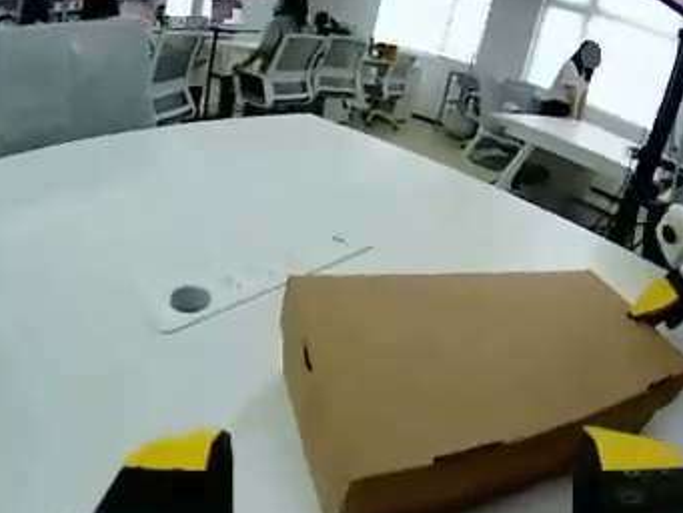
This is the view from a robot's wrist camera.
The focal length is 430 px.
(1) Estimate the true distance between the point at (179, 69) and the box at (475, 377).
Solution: ~8.4 feet.
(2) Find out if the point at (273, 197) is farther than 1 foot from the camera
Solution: Yes.
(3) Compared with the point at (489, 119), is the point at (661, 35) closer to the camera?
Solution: No.
